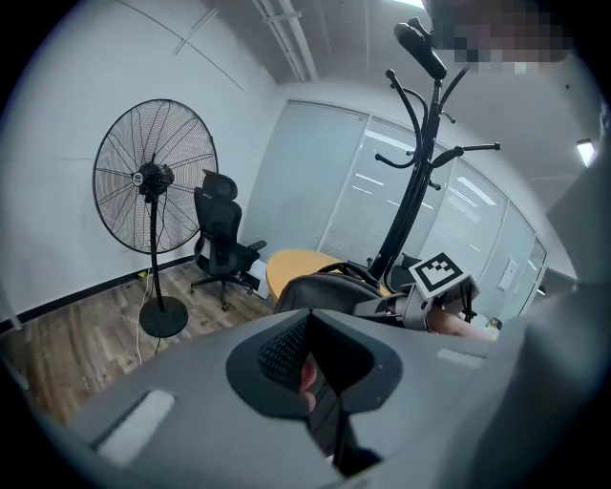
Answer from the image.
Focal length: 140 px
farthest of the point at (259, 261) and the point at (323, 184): the point at (259, 261)
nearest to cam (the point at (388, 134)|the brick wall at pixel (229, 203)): no brick wall in view
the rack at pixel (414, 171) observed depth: 0.3 m
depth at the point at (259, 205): 1.7 m
